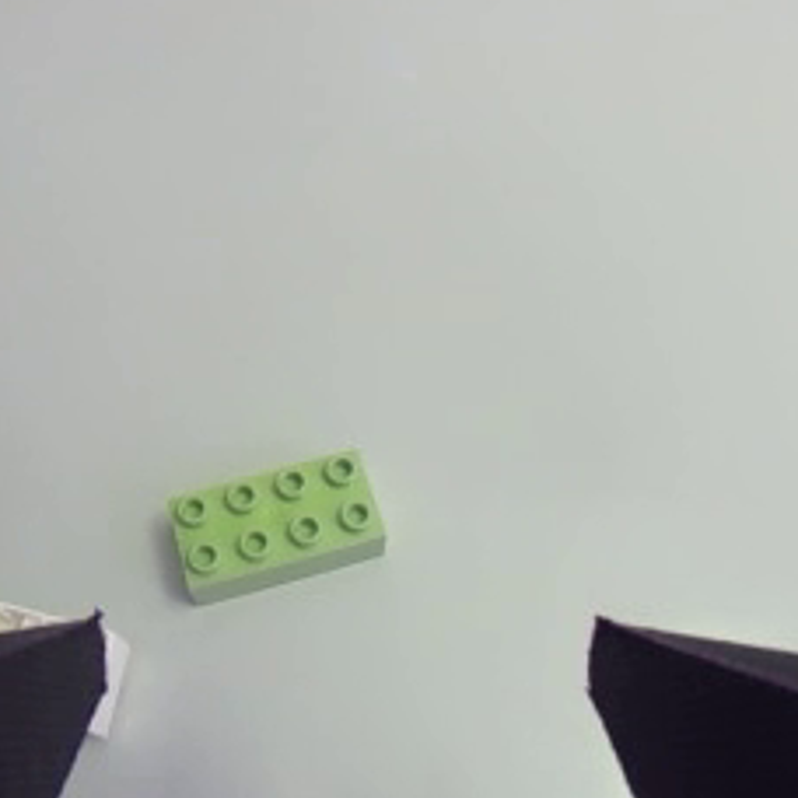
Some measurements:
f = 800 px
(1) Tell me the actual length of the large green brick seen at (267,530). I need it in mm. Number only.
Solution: 60
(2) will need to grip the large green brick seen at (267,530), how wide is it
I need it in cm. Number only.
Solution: 3.4
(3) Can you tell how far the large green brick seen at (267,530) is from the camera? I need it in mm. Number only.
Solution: 239
